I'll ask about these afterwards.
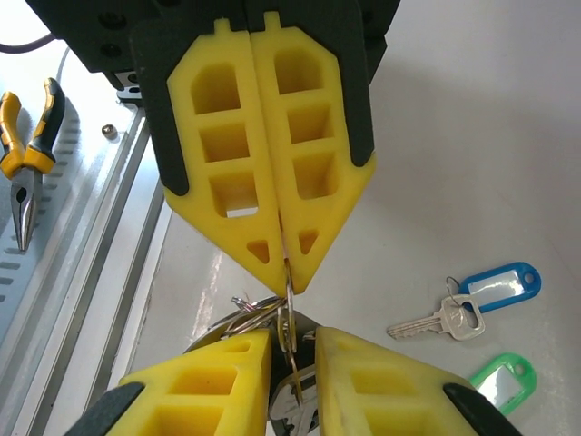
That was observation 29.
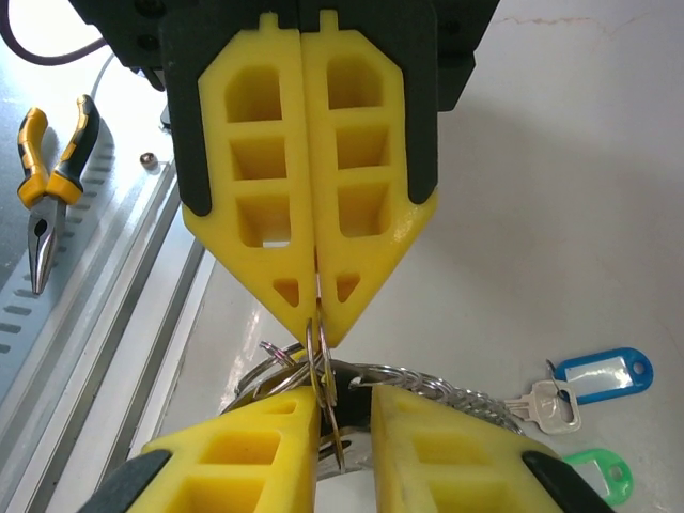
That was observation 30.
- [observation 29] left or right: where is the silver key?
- Right
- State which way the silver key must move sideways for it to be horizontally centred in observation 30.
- Left
